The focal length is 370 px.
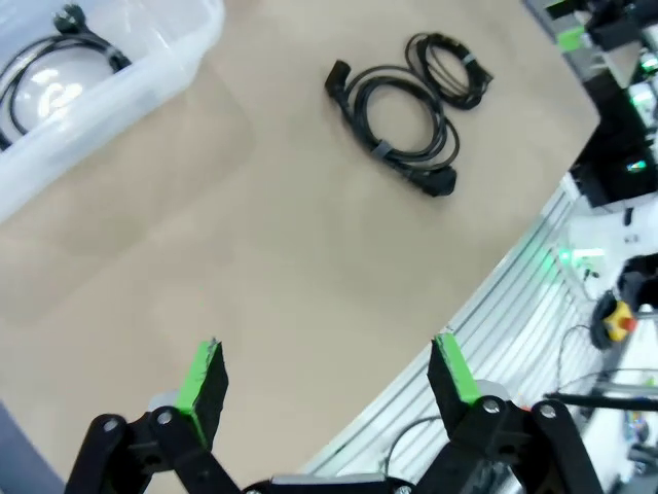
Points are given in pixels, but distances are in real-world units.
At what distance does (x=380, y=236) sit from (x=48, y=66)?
44.5 centimetres

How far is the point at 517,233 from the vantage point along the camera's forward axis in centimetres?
51.4

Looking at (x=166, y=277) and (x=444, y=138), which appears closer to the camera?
(x=166, y=277)

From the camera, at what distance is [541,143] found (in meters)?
0.58

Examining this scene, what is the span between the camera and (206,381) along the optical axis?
113 mm

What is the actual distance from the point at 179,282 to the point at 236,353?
89mm

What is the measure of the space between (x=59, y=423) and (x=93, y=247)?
181mm

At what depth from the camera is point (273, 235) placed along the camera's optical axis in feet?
1.25

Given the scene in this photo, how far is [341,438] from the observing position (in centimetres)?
52.4

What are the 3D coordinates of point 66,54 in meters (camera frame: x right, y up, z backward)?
(-0.303, 0.230, -0.310)

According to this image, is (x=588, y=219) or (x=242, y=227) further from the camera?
(x=588, y=219)

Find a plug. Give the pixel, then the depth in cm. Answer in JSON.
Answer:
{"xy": [396, 124], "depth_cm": 45.9}

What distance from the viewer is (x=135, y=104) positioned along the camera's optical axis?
11.79 inches

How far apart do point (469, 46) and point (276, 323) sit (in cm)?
55.8

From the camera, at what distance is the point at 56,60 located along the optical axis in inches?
11.99

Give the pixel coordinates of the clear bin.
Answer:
(124, 98)

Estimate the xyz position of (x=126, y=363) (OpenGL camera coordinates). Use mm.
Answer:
(-191, -105, -308)

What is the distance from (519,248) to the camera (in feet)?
2.34

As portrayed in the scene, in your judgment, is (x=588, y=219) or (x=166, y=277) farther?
(x=588, y=219)
